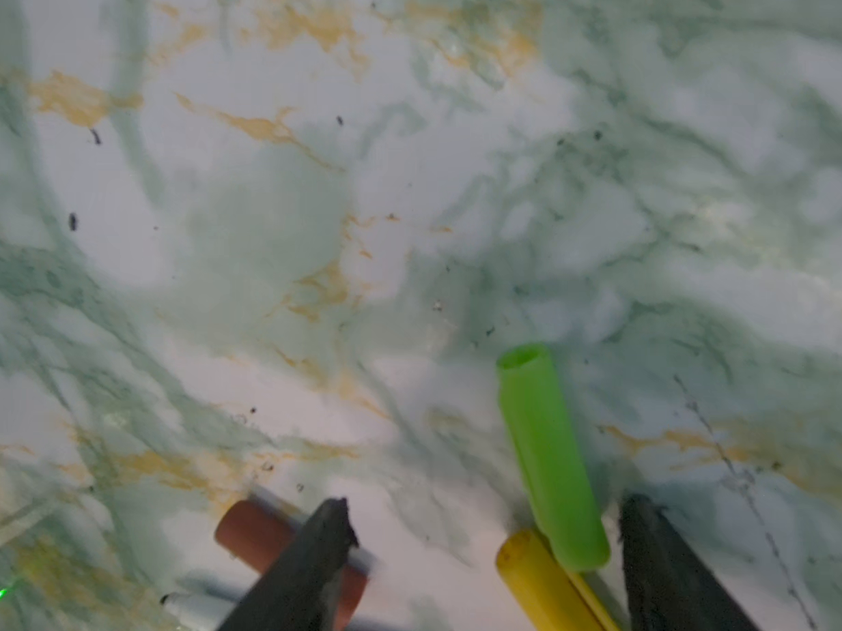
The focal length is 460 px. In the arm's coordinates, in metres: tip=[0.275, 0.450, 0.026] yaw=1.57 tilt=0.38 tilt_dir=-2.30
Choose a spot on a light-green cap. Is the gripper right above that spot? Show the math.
Light-green cap: at (548, 460)
Going straight down, the gripper lands at: (493, 488)
Gap right in the picture ≈ 0.013 m
Gap up in the picture ≈ 0.016 m
Picture right, in the arm's axes = (cos(yaw), sin(yaw)) = (cos(1.57), sin(1.57)) = (0.001, 1.000)
Picture up, in the arm's axes = (-sin(yaw), cos(yaw)) = (-1.000, 0.001)
Move = gap right * picture right + gap up * picture up = 0.013 * (0.001, 1.000) + 0.016 * (-1.000, 0.001) = (-0.016, 0.013) m
Target = tip + move = (0.275, 0.450) + (-0.016, 0.013) = (0.259, 0.463) m
Length of the move = sqrt((-0.016)^2 + 0.013^2) = 0.021 m
Lined up (within 0.02 m)? 0.021 >= 0.02, so no
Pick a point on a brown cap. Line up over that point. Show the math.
Brown cap: at (257, 539)
Going straight down, the gripper lands at: (493, 488)
Gap right in the picture ≈ -0.062 m
Gap up in the picture ≈ -0.022 m
Picture right, in the arm's axes = (cos(yaw), sin(yaw)) = (cos(1.57), sin(1.57)) = (0.001, 1.000)
Picture up, in the arm's axes = (-sin(yaw), cos(yaw)) = (-1.000, 0.001)
Move = gap right * picture right + gap up * picture up = -0.062 * (0.001, 1.000) + (-0.022) * (-1.000, 0.001) = (0.022, -0.062) m
Target = tip + move = (0.275, 0.450) + (0.022, -0.062) = (0.297, 0.388) m
Length of the move = sqrt(0.022^2 + (-0.062)^2) = 0.066 m
Lined up to begin with (within 0.02 m)? 0.066 >= 0.02, so no
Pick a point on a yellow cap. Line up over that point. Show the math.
Yellow cap: at (559, 609)
Going straight down, the gripper lands at: (493, 488)
Gap right in the picture ≈ 0.016 m
Gap up in the picture ≈ -0.018 m
Picture right, in the arm's axes = (cos(yaw), sin(yaw)) = (cos(1.57), sin(1.57)) = (0.001, 1.000)
Picture up, in the arm's axes = (-sin(yaw), cos(yaw)) = (-1.000, 0.001)
Move = gap right * picture right + gap up * picture up = 0.016 * (0.001, 1.000) + (-0.018) * (-1.000, 0.001) = (0.018, 0.016) m
Target = tip + move = (0.275, 0.450) + (0.018, 0.016) = (0.293, 0.466) m
Length of the move = sqrt(0.018^2 + 0.016^2) = 0.024 m
Lined up to begin with (within 0.02 m)? 0.024 >= 0.02, so no
